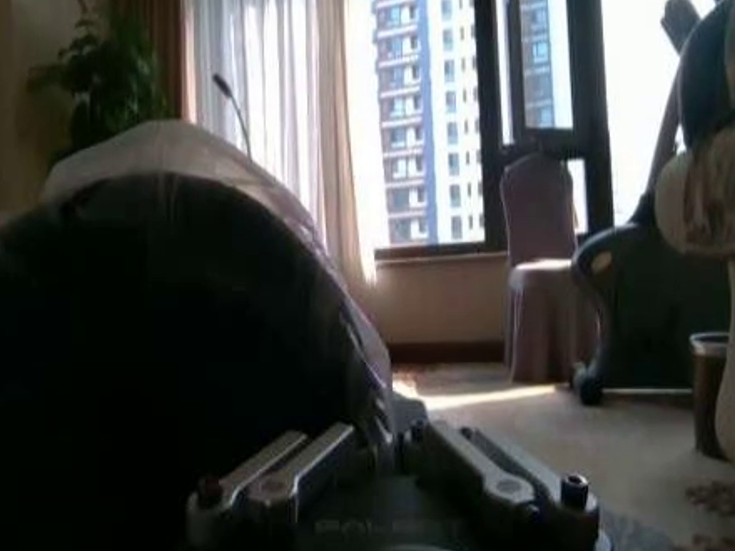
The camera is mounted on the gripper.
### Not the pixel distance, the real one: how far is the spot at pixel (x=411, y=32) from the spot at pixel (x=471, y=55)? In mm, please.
It's about 397 mm.

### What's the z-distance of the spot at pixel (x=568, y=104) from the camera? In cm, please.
I'd estimate 324.2 cm.

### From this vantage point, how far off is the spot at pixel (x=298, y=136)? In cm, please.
About 340.0 cm from the camera.

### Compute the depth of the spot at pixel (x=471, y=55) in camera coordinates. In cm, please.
The depth is 339.0 cm.

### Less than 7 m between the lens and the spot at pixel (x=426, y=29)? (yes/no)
Yes.

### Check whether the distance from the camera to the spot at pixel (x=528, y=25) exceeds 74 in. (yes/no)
Yes.

